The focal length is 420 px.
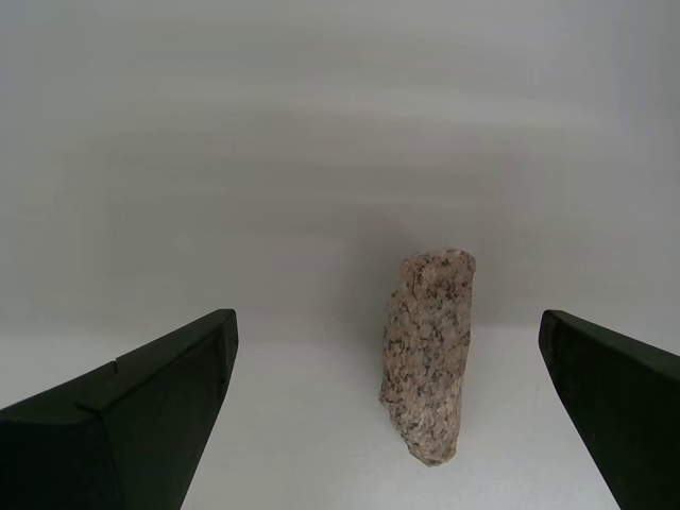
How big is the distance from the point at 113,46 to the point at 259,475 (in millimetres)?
171

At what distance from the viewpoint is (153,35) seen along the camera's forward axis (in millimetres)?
160

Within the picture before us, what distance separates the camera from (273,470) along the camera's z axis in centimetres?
14.8

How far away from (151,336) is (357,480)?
0.091m

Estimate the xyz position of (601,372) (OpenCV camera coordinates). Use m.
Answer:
(0.051, 0.023, 0.082)

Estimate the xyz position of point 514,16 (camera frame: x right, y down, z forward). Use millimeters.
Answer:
(67, -98, 165)

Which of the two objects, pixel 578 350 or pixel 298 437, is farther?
pixel 298 437

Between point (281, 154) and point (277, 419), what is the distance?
0.098m

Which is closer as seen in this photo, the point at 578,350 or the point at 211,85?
the point at 578,350

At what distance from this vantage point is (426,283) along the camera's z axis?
0.116m

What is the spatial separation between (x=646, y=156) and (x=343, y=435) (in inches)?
6.26

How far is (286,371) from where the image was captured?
151 mm

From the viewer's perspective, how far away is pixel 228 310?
103 millimetres

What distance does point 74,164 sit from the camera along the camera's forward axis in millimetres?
154

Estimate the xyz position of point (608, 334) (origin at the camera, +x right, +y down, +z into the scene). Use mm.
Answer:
(55, 16, 87)

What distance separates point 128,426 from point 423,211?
0.121 meters

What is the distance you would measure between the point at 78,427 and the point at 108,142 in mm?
134

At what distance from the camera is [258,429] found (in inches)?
5.85

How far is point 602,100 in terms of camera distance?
163 mm

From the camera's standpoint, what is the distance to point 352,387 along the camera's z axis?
0.151m
